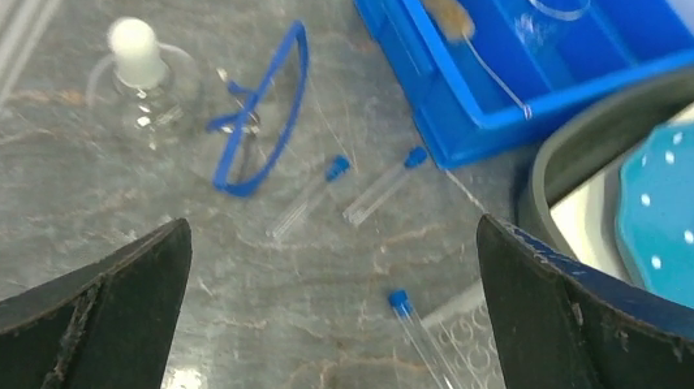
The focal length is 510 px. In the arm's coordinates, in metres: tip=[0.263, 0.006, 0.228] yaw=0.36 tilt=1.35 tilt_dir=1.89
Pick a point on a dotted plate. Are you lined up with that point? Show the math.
Dotted plate: at (684, 201)
Spot straight below the gripper: (285, 339)
Gap right in the image ≈ 0.293 m
Gap up in the image ≈ 0.097 m
Image right, in the arm's axes = (cos(yaw), sin(yaw)) = (cos(0.36), sin(0.36)) = (0.936, 0.352)
Image up, in the arm's axes = (-sin(yaw), cos(yaw)) = (-0.352, 0.936)
Move = gap right × image right + gap up × image up = 0.293 × (0.936, 0.352) + 0.097 × (-0.352, 0.936) = (0.240, 0.194) m
Goal = tip + move = (0.263, 0.006) + (0.240, 0.194) = (0.503, 0.200) m
Distance to move = √(0.240² + 0.194²) = 0.309 m
Lined up (within 0.02 m)? 0.309 ≥ 0.02, so no
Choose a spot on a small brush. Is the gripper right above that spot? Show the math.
Small brush: at (445, 9)
Spot straight below the gripper: (285, 339)
Gap right in the image ≈ 0.123 m
Gap up in the image ≈ 0.266 m
Image right, in the arm's axes = (cos(yaw), sin(yaw)) = (cos(0.36), sin(0.36)) = (0.936, 0.352)
Image up, in the arm's axes = (-sin(yaw), cos(yaw)) = (-0.352, 0.936)
Move = gap right × image right + gap up × image up = 0.123 × (0.936, 0.352) + 0.266 × (-0.352, 0.936) = (0.021, 0.292) m
Goal = tip + move = (0.263, 0.006) + (0.021, 0.292) = (0.284, 0.298) m
Distance to move = √(0.021² + 0.292²) = 0.293 m
Lined up (within 0.02 m)? 0.293 ≥ 0.02, so no
